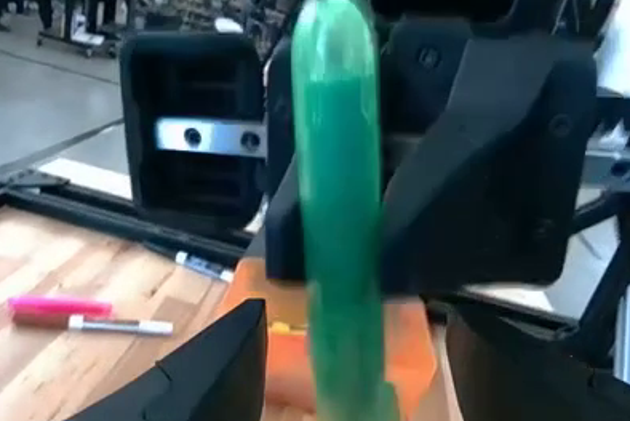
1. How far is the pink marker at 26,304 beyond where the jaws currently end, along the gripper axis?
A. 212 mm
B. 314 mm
B.
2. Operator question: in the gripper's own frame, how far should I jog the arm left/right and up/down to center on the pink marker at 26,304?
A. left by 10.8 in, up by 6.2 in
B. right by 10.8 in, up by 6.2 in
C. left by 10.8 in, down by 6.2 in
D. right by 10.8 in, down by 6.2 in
C.
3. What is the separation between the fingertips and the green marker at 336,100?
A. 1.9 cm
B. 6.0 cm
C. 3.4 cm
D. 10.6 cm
B.
